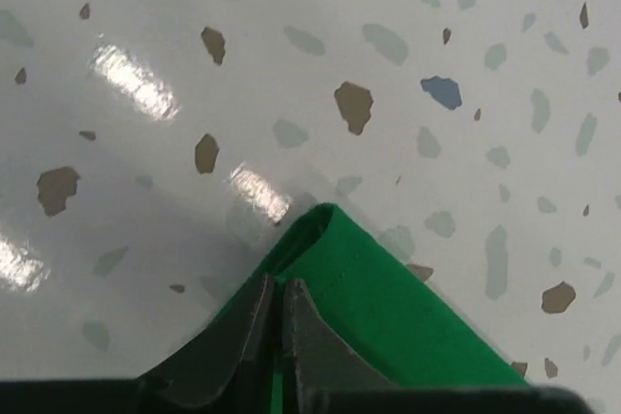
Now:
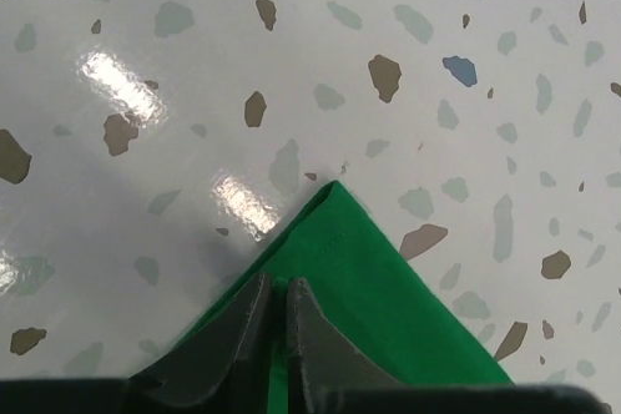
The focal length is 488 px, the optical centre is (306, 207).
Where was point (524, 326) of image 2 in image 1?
[523, 365]
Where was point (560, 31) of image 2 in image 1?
[558, 39]
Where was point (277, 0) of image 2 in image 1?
[226, 30]
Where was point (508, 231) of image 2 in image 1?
[502, 265]
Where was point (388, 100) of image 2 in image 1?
[359, 131]
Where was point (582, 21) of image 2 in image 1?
[584, 25]
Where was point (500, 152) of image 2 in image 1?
[491, 180]
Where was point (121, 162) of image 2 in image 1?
[59, 222]
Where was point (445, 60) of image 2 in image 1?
[424, 82]
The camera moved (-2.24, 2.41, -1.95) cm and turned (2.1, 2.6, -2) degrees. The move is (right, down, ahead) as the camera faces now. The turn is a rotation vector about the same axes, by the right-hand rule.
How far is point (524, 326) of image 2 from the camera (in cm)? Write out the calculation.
Match in image 1: (523, 365)
Lens distortion: small
With the camera's turn undone = (523, 365) rotated by (-2.1, -2.6, 2) degrees = (494, 389)
Shift in y = 389 − 326 = 63 px
Pixels from centre = 389 − 207 = 182 px
Depth = (focal length × move down − pixels from centre × move ahead) ÷ shift = (488 × 2.41 − 182 × (-1.95)) ÷ 63 = (1176.08 − (-354.9)) ÷ 63 = 1530.98 ÷ 63 = 24.3 cm
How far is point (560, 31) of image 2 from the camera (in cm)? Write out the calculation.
Match in image 1: (558, 39)
Lens distortion: small
With the camera's turn undone = (558, 39) rotated by (-2.1, -2.6, 2) degrees = (533, 70)
Shift in y = 70 − 31 = 39 px
Pixels from centre = 70 − 207 = -137 px
Depth = (focal length × move down − pixels from centre × move ahead) ÷ shift = (488 × 2.41 − (-137) × (-1.95)) ÷ 39 = (1176.08 − 267.15) ÷ 39 = 908.93 ÷ 39 = 23.3 cm
